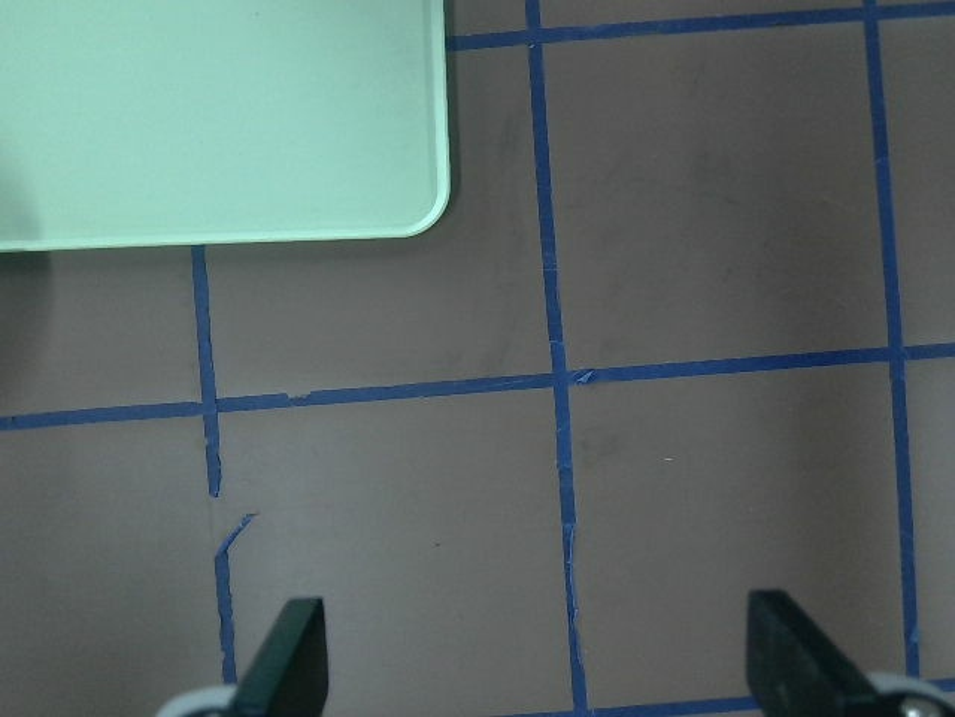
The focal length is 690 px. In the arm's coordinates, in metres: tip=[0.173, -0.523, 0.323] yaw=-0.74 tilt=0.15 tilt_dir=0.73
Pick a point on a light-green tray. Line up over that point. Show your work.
Light-green tray: pixel (164, 120)
Where the gripper would land: (496, 466)
Error right in the picture ≈ -0.223 m
Error up in the picture ≈ 0.244 m
Picture right, in the arm's axes = (cos(yaw), sin(yaw)) = (cos(-0.74), sin(-0.74)) = (0.738, -0.674)
Picture up, in the arm's axes = (-sin(yaw), cos(yaw)) = (0.674, 0.738)
Move = error right · picture right + error up · picture up = -0.223 · (0.738, -0.674) + 0.244 · (0.674, 0.738) = (0.000, 0.330) m
New position = tip + move = (0.173, -0.523) + (0.000, 0.330) = (0.173, -0.193) m
Distance to move = √(0.000² + 0.330²) = 0.330 m
Lined up to begin with (within 0.02 m)? 0.330 ≥ 0.02, so no
